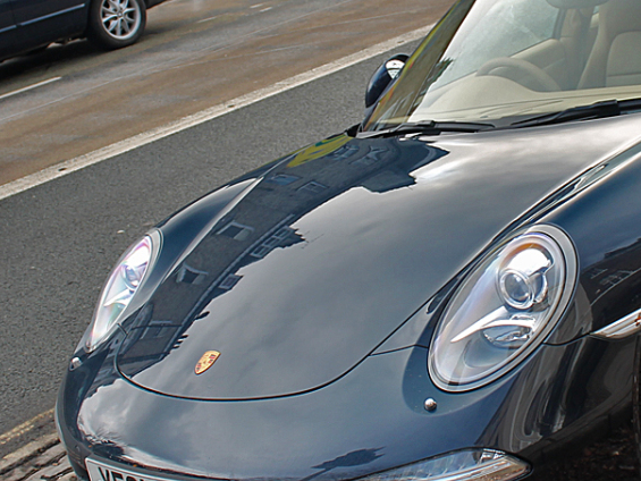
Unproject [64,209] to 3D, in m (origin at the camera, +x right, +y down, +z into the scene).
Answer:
(-1.53, -0.19, 7.38)

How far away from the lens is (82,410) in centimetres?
327

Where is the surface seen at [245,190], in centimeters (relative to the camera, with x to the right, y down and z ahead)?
(-25, -17, 403)

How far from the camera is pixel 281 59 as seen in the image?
10945 mm

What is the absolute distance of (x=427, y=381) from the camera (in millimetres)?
2794

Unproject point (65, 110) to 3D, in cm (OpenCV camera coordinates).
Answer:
(-222, -114, 1068)

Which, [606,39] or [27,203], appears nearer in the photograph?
[606,39]

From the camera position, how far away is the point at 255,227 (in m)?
3.64

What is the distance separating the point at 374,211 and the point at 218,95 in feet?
21.8

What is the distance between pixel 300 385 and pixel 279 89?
6897mm

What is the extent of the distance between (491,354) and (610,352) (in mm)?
284

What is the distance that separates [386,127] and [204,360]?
4.36 feet

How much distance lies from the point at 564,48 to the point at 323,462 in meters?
1.87

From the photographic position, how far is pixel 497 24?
4.30 metres

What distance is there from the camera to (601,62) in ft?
12.7

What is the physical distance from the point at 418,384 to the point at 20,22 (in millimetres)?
11248

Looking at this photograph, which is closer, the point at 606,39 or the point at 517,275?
the point at 517,275

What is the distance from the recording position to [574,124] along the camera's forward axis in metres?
3.58

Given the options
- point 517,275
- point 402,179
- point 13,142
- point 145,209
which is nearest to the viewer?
point 517,275

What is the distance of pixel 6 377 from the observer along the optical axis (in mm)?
5084

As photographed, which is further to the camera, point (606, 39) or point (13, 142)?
point (13, 142)

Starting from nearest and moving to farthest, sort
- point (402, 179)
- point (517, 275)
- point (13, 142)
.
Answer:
point (517, 275), point (402, 179), point (13, 142)

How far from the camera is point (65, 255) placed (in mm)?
6482
